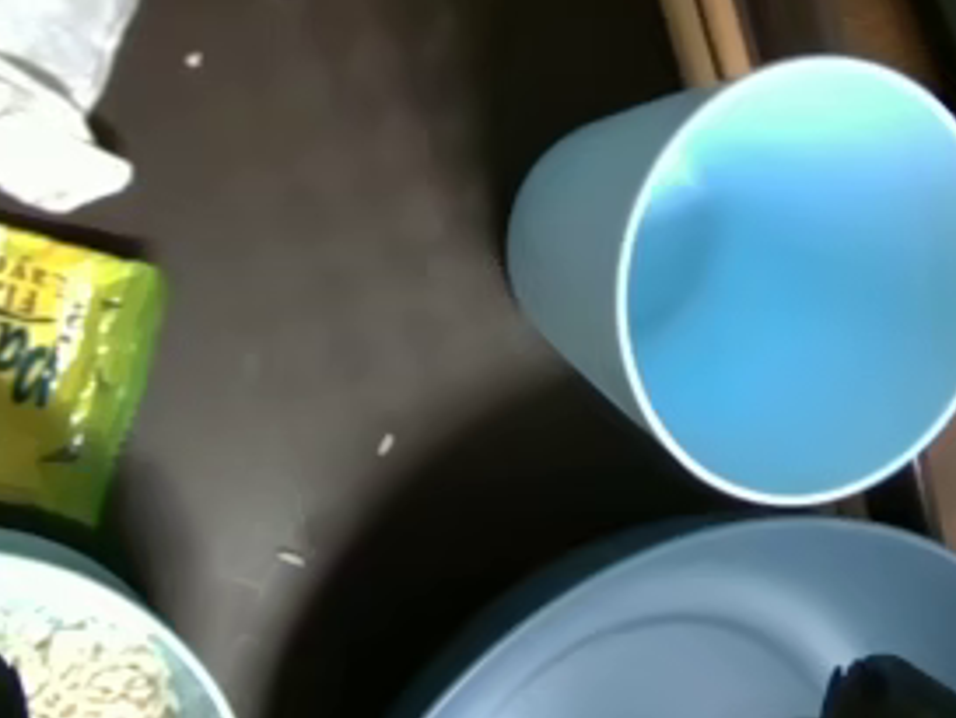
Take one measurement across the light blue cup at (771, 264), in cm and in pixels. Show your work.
Physical span ≈ 7.6 cm
Edge pixels: (624, 412), (936, 100)
Span in pixels = sqrt((936 - 624)^2 + (412 - 100)^2) = 441 px
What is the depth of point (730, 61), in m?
0.269
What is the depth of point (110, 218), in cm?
24.1
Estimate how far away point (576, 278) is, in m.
0.214
